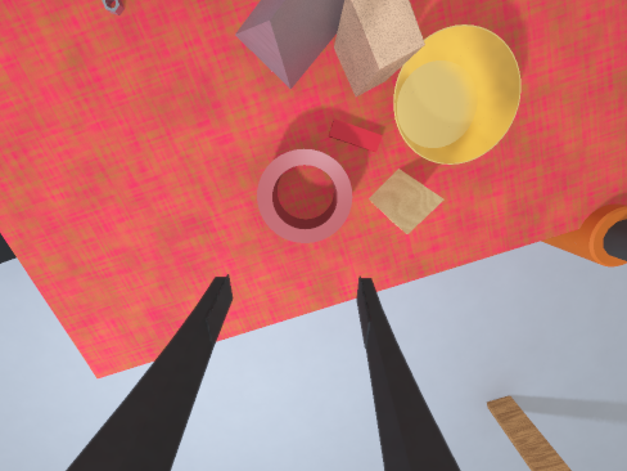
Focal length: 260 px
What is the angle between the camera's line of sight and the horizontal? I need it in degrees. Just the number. 72
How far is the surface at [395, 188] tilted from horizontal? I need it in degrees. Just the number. 57
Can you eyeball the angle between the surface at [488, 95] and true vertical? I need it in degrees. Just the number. 22
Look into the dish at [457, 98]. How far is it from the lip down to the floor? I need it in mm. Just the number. 47
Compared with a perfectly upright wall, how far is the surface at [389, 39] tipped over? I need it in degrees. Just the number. 90
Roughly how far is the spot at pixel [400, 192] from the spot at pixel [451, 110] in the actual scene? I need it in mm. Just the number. 123
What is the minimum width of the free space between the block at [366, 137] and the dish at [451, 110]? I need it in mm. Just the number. 21
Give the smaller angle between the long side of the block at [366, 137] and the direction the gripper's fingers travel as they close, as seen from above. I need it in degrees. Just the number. 17
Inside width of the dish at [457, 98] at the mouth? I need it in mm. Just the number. 138
